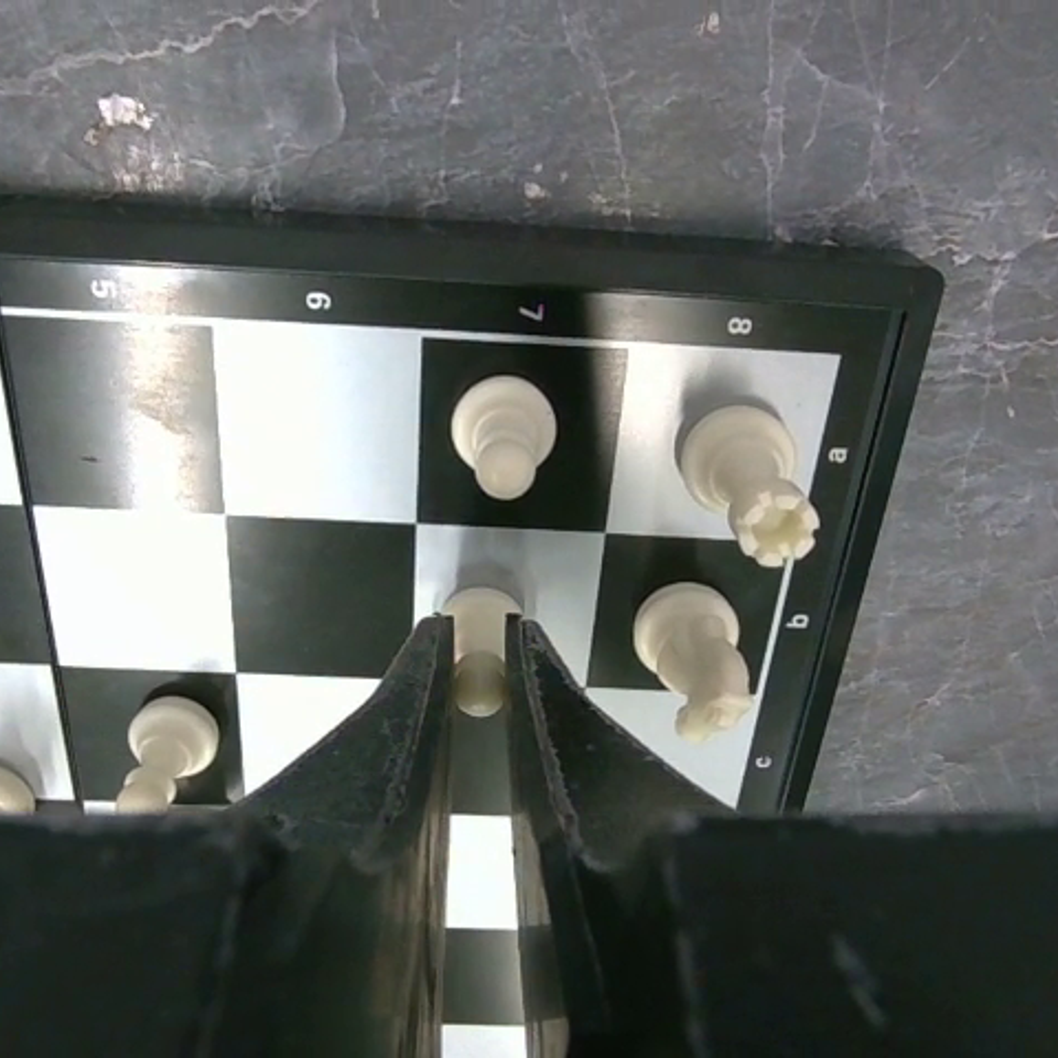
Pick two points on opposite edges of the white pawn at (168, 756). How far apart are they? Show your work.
True size ≈ 1.3 cm
Edges: (134, 751), (210, 764)
Size in the image = √((210 − 134)² + (764 − 751)²) = 77 px
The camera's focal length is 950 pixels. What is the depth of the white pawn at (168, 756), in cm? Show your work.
Distance from the camera = focal length × true size / size in the image = 950 × 1.3 / 77 = 16.0 cm
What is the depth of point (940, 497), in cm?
17.5
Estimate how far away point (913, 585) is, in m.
0.183
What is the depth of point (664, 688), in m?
0.173
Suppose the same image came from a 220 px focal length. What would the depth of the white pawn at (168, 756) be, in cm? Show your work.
Distance from the camera = focal length × true size / size in the image = 220 × 1.3 / 77 = 3.7 cm
